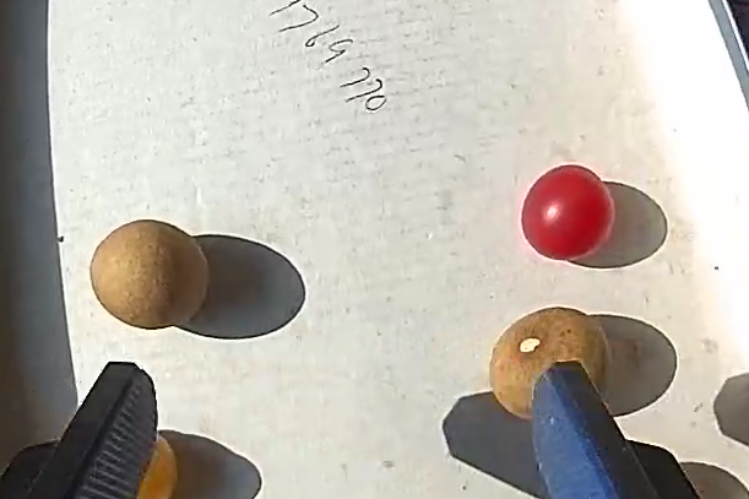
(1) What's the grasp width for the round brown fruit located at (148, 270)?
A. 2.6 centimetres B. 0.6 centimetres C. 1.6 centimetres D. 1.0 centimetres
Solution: A
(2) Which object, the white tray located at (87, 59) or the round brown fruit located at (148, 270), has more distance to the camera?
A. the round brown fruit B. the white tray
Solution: B
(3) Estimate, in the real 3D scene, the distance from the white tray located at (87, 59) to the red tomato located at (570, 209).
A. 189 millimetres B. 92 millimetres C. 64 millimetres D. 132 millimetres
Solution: D
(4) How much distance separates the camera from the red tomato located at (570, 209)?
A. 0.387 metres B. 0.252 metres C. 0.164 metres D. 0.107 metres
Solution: C
